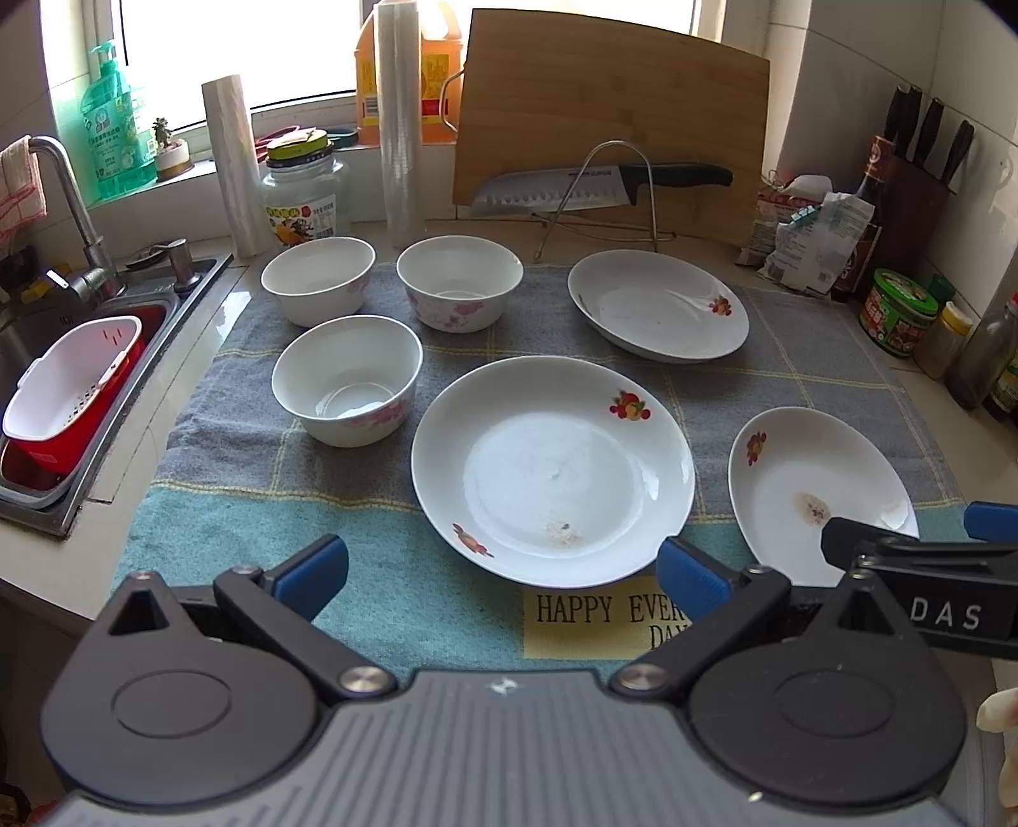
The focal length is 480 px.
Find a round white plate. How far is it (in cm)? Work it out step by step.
Position in the image: (549, 469)
Edge pixels: (418, 427), (687, 516)
Apparent size = sqrt((687 - 418)**2 + (516 - 427)**2) = 283 px
Physical size ~ 18.0 cm
Depth = focal length * physical size / apparent size = 480 * 18.0 / 283 = 30.5 cm
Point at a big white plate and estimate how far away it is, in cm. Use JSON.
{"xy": [662, 308], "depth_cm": 45.6}
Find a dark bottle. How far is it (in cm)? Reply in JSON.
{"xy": [871, 191], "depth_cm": 41.2}
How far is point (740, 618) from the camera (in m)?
0.074
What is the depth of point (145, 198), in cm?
50.5
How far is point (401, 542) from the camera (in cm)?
28.3
